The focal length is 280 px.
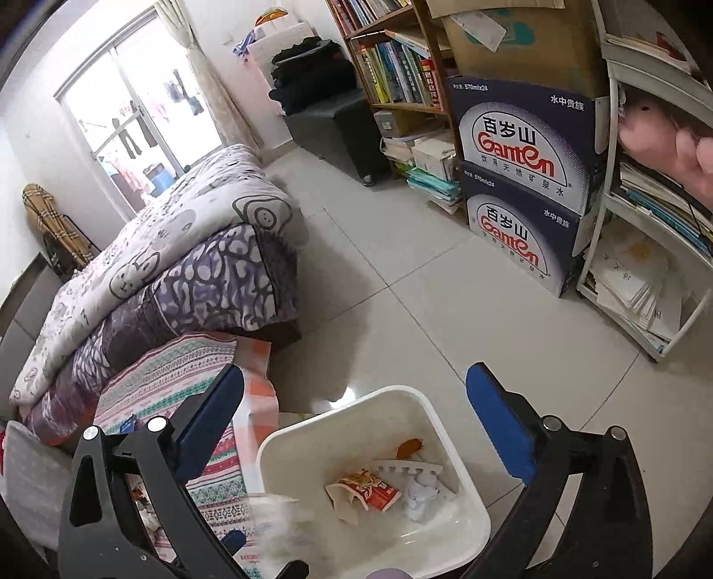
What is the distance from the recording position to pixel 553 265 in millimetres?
512

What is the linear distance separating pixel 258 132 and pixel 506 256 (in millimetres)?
2232

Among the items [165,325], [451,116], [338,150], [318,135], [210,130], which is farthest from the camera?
[210,130]

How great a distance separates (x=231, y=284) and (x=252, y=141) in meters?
2.04

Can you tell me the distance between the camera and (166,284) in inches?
19.96

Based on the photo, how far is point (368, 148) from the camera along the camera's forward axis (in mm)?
1044

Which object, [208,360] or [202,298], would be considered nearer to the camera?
[208,360]

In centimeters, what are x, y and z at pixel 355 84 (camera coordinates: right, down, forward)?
(-0.5, -126.4, 133.6)

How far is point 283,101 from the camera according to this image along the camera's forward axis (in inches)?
54.10

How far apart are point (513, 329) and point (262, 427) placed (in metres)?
0.55

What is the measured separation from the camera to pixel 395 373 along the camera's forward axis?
592mm

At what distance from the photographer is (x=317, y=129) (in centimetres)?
122.0

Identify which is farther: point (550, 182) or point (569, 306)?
point (569, 306)

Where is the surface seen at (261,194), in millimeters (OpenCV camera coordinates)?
(-237, -241, 626)

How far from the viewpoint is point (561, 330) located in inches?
19.53

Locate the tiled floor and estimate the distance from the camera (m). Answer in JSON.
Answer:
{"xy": [400, 276], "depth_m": 0.772}

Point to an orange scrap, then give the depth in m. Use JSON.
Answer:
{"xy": [410, 447], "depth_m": 0.442}

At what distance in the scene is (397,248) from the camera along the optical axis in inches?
33.36

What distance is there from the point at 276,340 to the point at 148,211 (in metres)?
1.25

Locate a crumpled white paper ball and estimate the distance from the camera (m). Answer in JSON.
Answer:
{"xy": [421, 494], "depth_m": 0.358}
